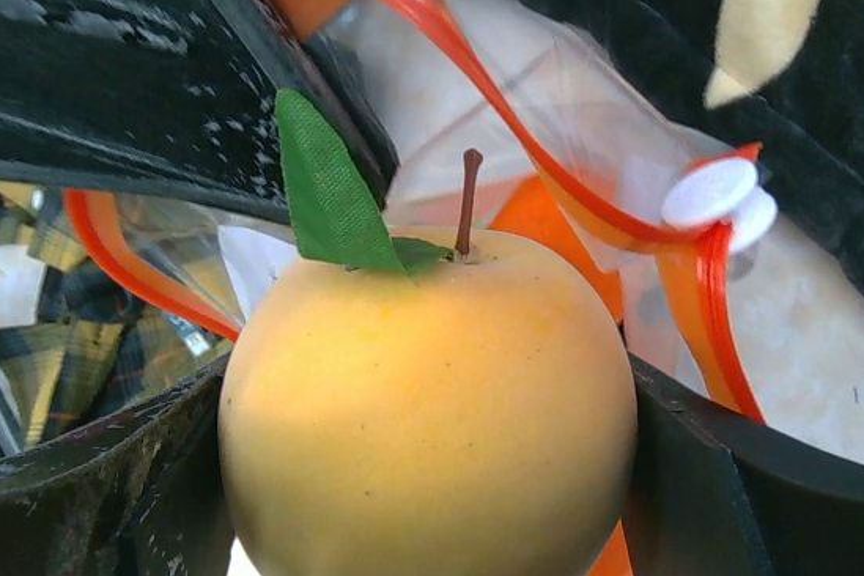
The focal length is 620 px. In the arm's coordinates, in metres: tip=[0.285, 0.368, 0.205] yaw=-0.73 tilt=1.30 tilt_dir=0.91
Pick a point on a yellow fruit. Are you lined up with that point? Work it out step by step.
Yellow fruit: pixel (428, 428)
Spot straight below the gripper: (436, 364)
Offset right in the image: about 0.014 m
Offset up in the image: about -0.026 m
Image right, in the arm's axes = (cos(yaw), sin(yaw)) = (cos(-0.73), sin(-0.73)) = (0.745, -0.667)
Image up, in the arm's axes = (-sin(yaw), cos(yaw)) = (0.667, 0.745)
Move = offset right * image right + offset up * image up = 0.014 * (0.745, -0.667) + (-0.026) * (0.667, 0.745) = (-0.007, -0.029) m
Goal = tip + move = (0.285, 0.368) + (-0.007, -0.029) = (0.278, 0.339) m
Distance to move = sqrt((-0.007)^2 + (-0.029)^2) = 0.030 m
Lined up (within 0.02 m)? 0.030 >= 0.02, so no
